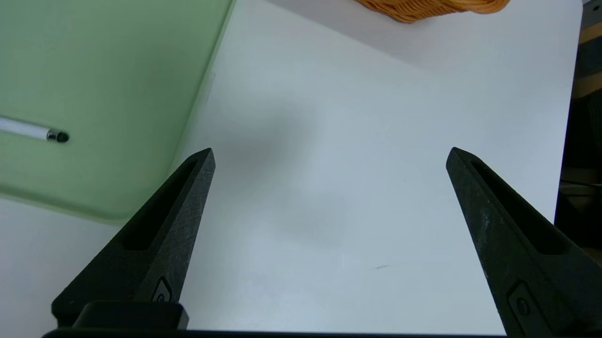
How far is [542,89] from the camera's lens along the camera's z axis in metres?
0.358

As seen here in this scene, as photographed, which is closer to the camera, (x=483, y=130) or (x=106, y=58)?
(x=106, y=58)

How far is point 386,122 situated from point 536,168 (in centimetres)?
19.3

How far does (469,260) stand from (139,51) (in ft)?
1.166

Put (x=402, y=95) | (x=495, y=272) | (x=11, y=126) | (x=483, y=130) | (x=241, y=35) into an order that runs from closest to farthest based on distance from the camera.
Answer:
(x=495, y=272) → (x=11, y=126) → (x=241, y=35) → (x=402, y=95) → (x=483, y=130)

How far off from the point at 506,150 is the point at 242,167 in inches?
11.23

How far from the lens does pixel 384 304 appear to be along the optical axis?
0.275 m

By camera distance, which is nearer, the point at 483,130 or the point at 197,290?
the point at 197,290

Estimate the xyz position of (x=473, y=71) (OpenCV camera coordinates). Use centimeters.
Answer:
(18.8, -11.1, 33.4)

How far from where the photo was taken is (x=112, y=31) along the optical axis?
9.39 inches

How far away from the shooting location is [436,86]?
318 mm

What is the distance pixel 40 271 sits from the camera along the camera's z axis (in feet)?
0.690

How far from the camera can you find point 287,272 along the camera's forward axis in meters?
0.255

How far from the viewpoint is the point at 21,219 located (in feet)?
0.691

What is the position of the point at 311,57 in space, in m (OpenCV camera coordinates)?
(0.007, -0.106, 0.284)

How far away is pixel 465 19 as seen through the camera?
34.0 cm

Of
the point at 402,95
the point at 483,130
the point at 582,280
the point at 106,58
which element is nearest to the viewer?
the point at 582,280

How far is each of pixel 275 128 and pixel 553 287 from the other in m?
0.226

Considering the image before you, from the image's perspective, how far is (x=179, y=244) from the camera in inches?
3.43

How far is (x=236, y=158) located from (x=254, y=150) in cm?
1.6

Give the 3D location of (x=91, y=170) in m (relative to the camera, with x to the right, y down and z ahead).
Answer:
(-0.157, -0.001, 0.225)

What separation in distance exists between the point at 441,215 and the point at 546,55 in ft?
0.831

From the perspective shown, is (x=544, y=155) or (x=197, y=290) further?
(x=544, y=155)
